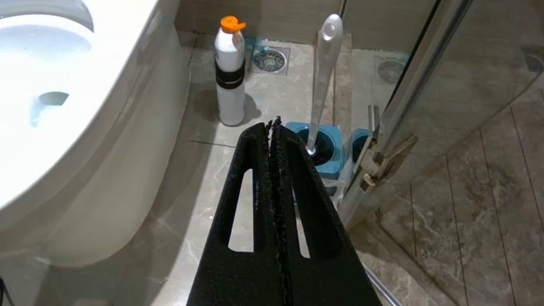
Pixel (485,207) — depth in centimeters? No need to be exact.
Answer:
About 81 cm.
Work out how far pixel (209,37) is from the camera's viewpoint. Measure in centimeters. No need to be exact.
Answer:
About 107 cm.
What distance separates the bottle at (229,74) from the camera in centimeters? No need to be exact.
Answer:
About 77 cm.
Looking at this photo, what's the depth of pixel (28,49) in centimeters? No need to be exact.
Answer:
About 59 cm.
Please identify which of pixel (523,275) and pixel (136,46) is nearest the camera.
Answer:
Pixel (136,46).
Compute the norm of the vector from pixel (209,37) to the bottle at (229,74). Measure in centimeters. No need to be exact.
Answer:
About 36 cm.
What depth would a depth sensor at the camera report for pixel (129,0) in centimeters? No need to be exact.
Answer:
About 51 cm.
